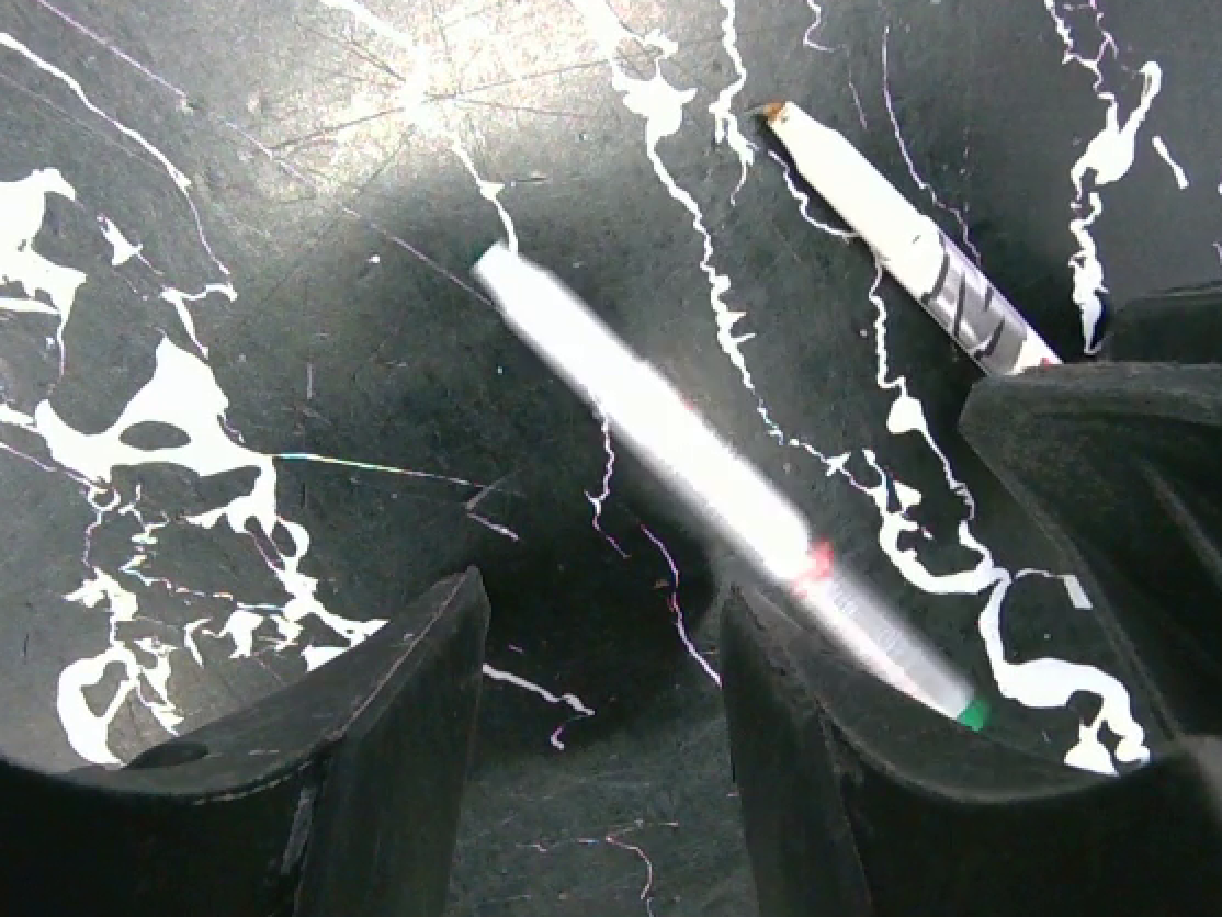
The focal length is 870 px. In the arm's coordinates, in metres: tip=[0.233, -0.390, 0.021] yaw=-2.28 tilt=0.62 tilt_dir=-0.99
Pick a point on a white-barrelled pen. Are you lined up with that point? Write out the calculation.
White-barrelled pen: pixel (902, 238)
Spot straight below the gripper: (592, 584)
Gap right in the picture ≈ 0.052 m
Gap up in the picture ≈ 0.059 m
Picture right, in the arm's axes = (cos(yaw), sin(yaw)) = (cos(-2.28), sin(-2.28)) = (-0.651, -0.759)
Picture up, in the arm's axes = (-sin(yaw), cos(yaw)) = (0.759, -0.651)
Move = gap right · picture right + gap up · picture up = 0.052 · (-0.651, -0.759) + 0.059 · (0.759, -0.651) = (0.011, -0.078) m
Goal = tip + move = (0.233, -0.390) + (0.011, -0.078) = (0.244, -0.468) m
Length of the move = √(0.011² + (-0.078)²) = 0.079 m
Lined up (within 0.02 m)? 0.079 ≥ 0.02, so no
